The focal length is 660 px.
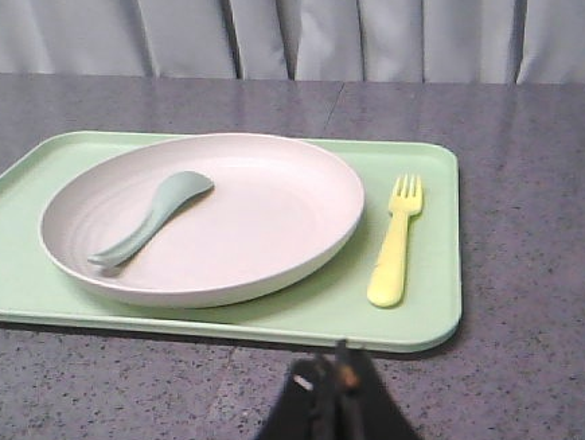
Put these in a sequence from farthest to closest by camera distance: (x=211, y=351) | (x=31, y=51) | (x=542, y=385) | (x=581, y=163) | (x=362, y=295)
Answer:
(x=31, y=51) → (x=581, y=163) → (x=362, y=295) → (x=211, y=351) → (x=542, y=385)

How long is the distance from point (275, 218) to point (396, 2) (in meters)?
0.345

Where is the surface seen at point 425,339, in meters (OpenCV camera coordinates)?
(0.073, 0.066, 0.361)

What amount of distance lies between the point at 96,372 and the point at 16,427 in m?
0.048

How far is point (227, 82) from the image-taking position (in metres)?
0.793

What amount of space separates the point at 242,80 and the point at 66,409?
52.4 cm

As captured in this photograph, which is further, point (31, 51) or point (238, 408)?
point (31, 51)

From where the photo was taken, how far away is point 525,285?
41.9 centimetres

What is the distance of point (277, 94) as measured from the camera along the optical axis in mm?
749

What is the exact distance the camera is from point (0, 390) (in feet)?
1.215

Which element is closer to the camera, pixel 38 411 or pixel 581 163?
pixel 38 411

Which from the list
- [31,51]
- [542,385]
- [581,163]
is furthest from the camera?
[31,51]

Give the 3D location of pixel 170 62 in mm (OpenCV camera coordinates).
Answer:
(-148, -191, 815)

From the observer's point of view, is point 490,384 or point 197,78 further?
point 197,78

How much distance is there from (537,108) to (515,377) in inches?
15.78

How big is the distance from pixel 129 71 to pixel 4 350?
507 mm

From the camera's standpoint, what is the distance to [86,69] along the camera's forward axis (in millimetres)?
846

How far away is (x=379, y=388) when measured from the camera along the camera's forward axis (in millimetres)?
99

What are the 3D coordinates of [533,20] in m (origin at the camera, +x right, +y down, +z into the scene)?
(0.256, -0.211, 0.699)

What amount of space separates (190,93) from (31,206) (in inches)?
10.78

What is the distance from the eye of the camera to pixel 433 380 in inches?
13.93

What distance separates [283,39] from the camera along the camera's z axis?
0.785m

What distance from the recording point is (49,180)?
58.5 cm
